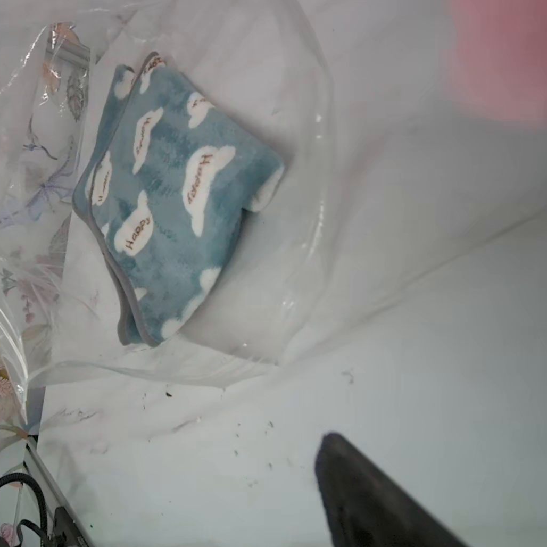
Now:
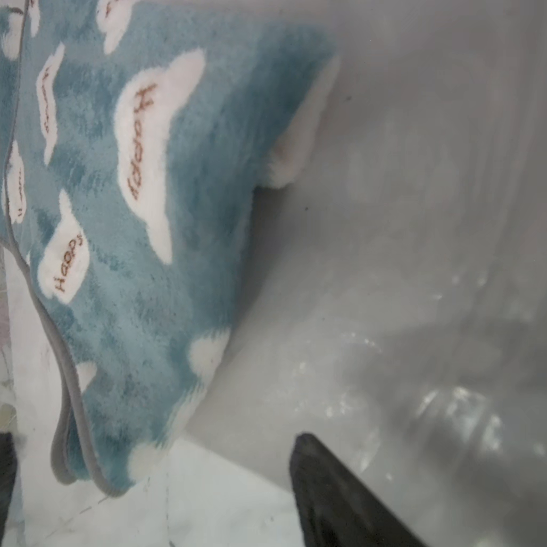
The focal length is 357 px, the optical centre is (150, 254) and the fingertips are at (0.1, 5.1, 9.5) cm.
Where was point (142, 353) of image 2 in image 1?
[176, 279]
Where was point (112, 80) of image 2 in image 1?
[190, 143]
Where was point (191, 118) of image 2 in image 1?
[223, 175]
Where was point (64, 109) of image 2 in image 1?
[155, 146]
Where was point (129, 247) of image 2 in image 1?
[180, 226]
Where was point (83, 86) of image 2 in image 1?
[172, 139]
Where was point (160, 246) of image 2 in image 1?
[197, 228]
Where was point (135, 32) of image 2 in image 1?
[207, 124]
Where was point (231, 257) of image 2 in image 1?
[228, 234]
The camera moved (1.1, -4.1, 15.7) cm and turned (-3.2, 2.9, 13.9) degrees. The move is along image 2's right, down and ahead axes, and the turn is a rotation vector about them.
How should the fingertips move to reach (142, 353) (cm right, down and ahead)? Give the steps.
Same point in image 1: (176, 279)
Lens distortion: small
With the camera's turn undone = (176, 279) rotated by (3.2, -2.9, -13.9) degrees = (161, 254)
Disparity in y = 254 − 353 = -99 px
Pixels from centre = 254 − 254 = 0 px
Depth = (focal length × move down − pixels from centre × move ahead) / disparity = (357 × (-4.1) − 0 × 15.7) / (-99) = (-1463.7 − 0) / (-99) = -1463.7 / (-99) = 14.8 cm
Right of the camera ≈ -0.3 cm
Down from the camera ≈ 3.8 cm
Offset = (right, down, depth) − fingertips = (-0.3, 3.8, 14.8) − (0.1, 5.1, 9.5) = (-0.4, -1.3, 5.3) cm
If I closed now, would that point be between the fingertips? no
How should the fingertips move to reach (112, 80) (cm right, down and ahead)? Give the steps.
Same point in image 1: (190, 143)
Lens distortion: small, but non-square pixels can throw off triangulation
Depth ≈ 16.4 cm
Right of the camera ≈ -1.8 cm
Down from the camera ≈ -7.4 cm
Offset = (right, down, depth) − fingertips = (-1.8, -7.4, 16.4) − (0.1, 5.1, 9.5) = (-1.9, -12.5, 6.9) cm
If I closed now, would that point be between the fingertips? no
